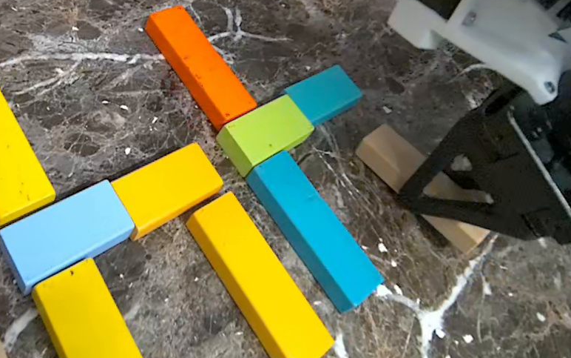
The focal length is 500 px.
What is the depth value of point (256,223)?
a) 149 mm
b) 302 mm
b) 302 mm
Could you tell me how far apart point (96,165) and point (299,181) really are?
a) 436 mm
b) 123 mm
c) 231 mm
b) 123 mm
I'd like to know which is nearer the camera: point (420,67) or point (154,334).
a) point (420,67)
b) point (154,334)
b) point (154,334)
Which would the camera see as farther away: point (490,161) or point (451,196)?
a) point (490,161)
b) point (451,196)
b) point (451,196)
Which is farther away in this picture, point (299,181) or point (96,165)?
a) point (299,181)
b) point (96,165)
a) point (299,181)
Straight-line distance, point (451,196) to point (154,334)?
a) 205 mm
b) 379 mm
a) 205 mm
